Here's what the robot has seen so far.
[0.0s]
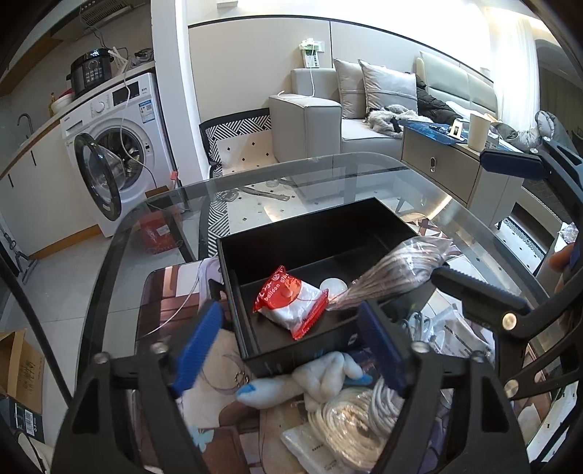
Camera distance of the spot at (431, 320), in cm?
16.3 cm
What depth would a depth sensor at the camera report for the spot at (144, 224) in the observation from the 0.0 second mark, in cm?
37.3 cm
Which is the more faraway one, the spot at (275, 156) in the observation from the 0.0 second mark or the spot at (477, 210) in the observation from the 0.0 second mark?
The spot at (275, 156) in the observation from the 0.0 second mark
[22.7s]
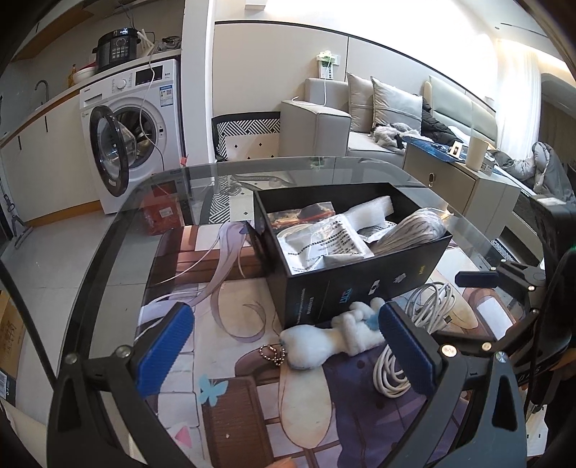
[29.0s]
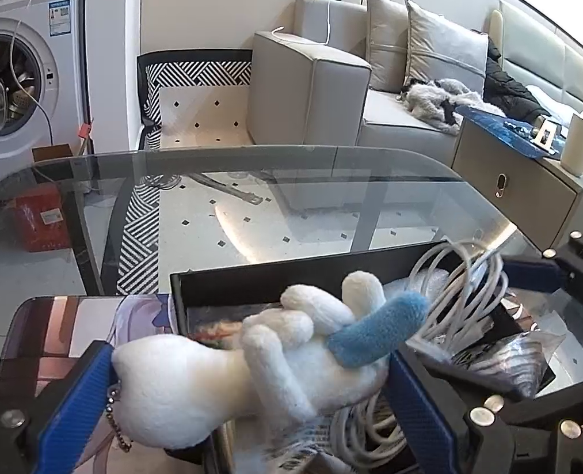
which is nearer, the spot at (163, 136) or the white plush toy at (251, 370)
The white plush toy at (251, 370)
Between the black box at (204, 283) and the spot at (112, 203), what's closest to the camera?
The black box at (204, 283)
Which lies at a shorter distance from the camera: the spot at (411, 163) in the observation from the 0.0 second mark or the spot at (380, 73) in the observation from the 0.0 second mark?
The spot at (411, 163) in the observation from the 0.0 second mark
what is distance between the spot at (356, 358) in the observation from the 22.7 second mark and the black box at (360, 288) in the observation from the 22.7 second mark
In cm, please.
6.0 cm
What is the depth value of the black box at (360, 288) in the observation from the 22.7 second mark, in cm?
16.7 cm
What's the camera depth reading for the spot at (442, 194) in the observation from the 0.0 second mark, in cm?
37.9 cm
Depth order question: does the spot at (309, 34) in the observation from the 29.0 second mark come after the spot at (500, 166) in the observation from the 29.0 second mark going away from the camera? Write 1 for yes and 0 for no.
1
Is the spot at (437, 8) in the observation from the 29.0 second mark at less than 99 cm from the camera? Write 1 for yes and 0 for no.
0
